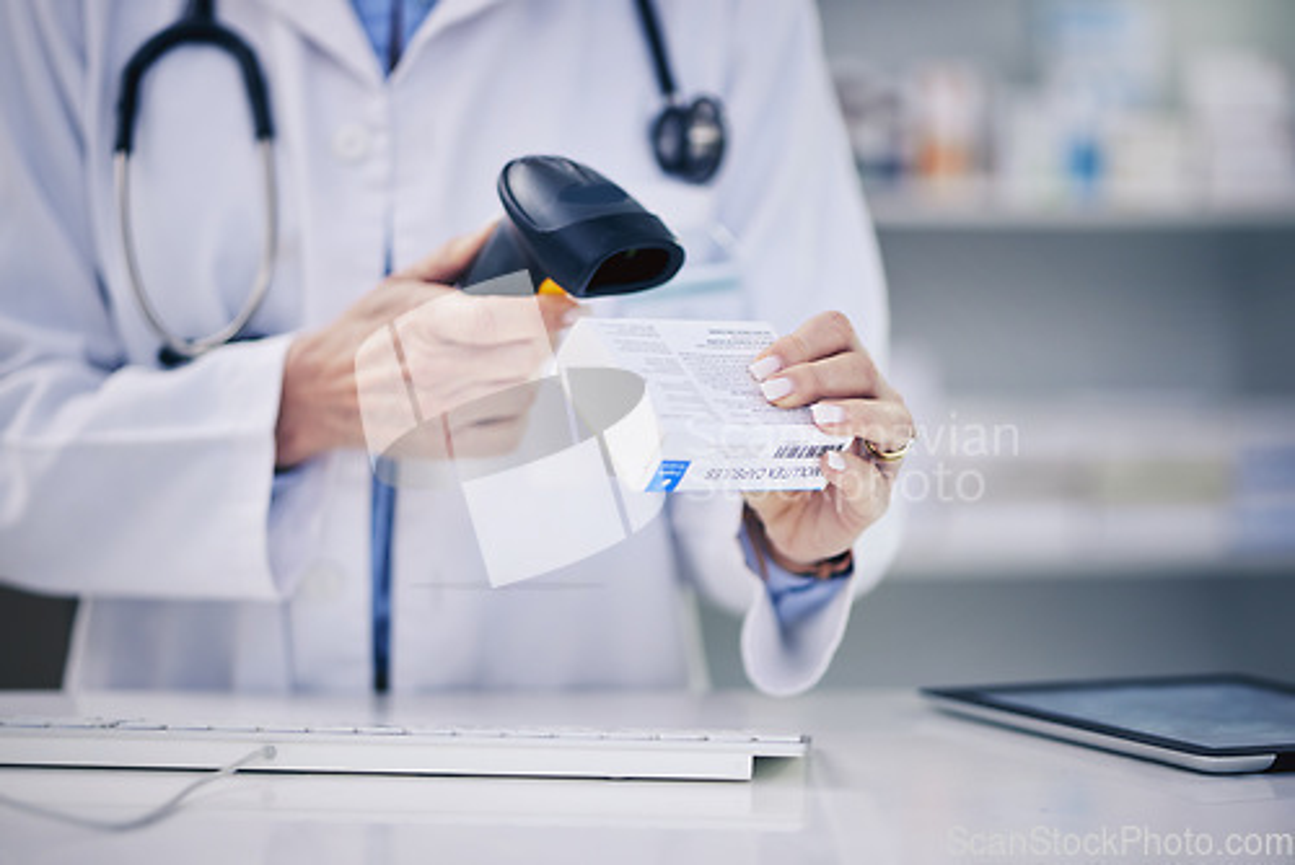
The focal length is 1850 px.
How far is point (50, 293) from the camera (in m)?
1.04
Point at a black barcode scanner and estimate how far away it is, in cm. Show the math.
Position in the image: (573, 234)
Edge pixels: (501, 221), (682, 255)
Apparent size = √((682 − 501)² + (255 − 221)²) = 184 px
Actual size ≈ 8.3 cm
Depth = focal length × actual size ÷ apparent size = 1850 × 8.3 ÷ 184 = 83.5 cm
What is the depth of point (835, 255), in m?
1.11
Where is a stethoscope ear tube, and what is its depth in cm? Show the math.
Position in the image: (268, 174)
Edge pixels: (192, 16), (198, 356)
Apparent size = √((198 − 192)² + (356 − 16)²) = 340 px
Actual size ≈ 18.5 cm
Depth = focal length × actual size ÷ apparent size = 1850 × 18.5 ÷ 340 = 100.7 cm
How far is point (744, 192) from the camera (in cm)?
112.3
